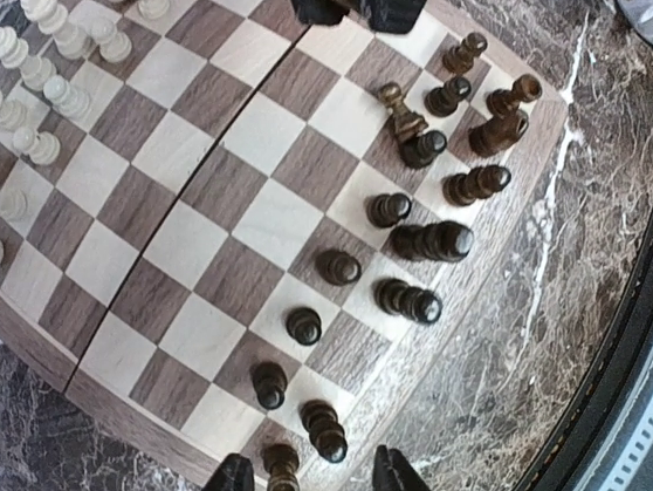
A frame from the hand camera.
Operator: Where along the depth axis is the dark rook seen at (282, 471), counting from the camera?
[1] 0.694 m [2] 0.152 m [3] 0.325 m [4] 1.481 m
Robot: [2] 0.152 m
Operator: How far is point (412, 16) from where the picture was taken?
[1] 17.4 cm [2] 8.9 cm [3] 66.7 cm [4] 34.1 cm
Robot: [2] 8.9 cm
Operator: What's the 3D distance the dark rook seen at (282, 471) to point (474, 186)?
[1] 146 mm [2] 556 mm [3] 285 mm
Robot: [1] 146 mm
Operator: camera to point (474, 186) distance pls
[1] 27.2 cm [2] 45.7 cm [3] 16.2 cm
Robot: [3] 16.2 cm
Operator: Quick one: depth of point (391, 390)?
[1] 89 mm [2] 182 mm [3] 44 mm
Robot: [2] 182 mm
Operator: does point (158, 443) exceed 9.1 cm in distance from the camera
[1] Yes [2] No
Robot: [1] Yes
